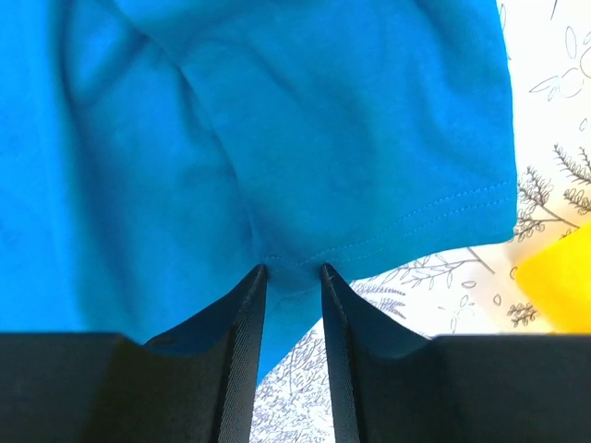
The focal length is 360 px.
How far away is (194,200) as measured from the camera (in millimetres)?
142

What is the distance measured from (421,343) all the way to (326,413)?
0.519 ft

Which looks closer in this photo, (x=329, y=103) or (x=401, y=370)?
(x=401, y=370)

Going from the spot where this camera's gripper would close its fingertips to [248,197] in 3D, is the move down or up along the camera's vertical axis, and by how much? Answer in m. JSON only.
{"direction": "up", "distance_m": 0.030}

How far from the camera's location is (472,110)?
124 millimetres

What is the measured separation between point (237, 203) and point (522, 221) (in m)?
0.118

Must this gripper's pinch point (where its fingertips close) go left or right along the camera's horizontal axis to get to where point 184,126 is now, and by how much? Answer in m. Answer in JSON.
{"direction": "left", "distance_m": 0.038}

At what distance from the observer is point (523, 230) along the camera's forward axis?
0.153 m

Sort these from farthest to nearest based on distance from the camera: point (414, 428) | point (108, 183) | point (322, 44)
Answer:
point (108, 183) → point (322, 44) → point (414, 428)

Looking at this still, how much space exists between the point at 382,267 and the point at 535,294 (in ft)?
0.216

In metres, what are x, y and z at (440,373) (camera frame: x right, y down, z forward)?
(0.013, 0.014, 0.033)

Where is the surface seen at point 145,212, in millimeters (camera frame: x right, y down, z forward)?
(-59, -5, 143)

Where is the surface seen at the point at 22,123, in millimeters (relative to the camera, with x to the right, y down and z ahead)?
(-97, -36, 127)

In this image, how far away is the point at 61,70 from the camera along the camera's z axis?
11.5cm

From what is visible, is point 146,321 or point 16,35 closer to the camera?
point 16,35

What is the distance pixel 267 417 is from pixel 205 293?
0.298 ft

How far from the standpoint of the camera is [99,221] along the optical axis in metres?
0.134

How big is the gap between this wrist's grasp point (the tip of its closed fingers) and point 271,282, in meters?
0.013

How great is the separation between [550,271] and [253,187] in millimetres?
125

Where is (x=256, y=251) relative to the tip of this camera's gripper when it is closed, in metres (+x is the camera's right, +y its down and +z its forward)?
(-0.015, -0.008, 0.002)

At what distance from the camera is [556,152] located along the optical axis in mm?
138

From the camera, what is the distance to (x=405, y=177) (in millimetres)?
134

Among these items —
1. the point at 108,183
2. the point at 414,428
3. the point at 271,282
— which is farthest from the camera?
the point at 271,282

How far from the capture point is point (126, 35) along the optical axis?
0.111m

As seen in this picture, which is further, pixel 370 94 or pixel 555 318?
pixel 555 318

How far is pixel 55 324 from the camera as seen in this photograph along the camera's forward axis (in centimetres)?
16.9
